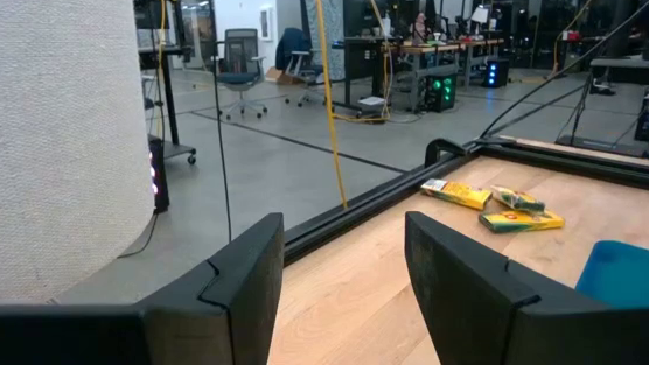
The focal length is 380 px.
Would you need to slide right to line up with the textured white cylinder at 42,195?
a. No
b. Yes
a
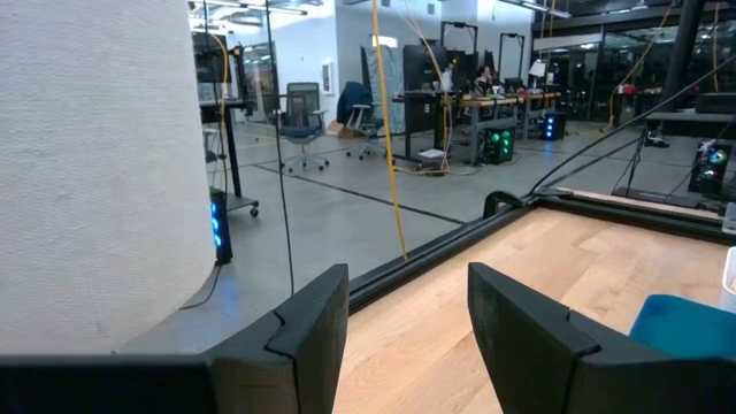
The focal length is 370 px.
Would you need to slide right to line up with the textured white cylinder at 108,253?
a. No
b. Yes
a
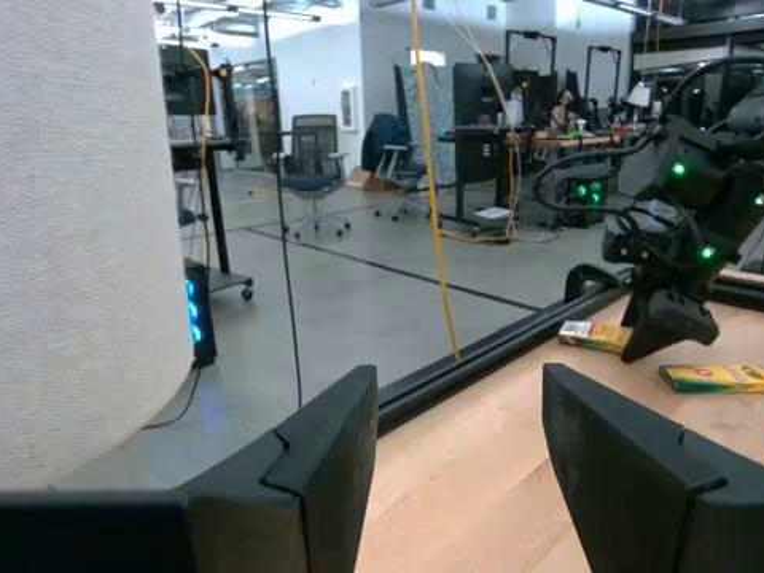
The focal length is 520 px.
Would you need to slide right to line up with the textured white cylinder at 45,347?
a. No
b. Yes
a
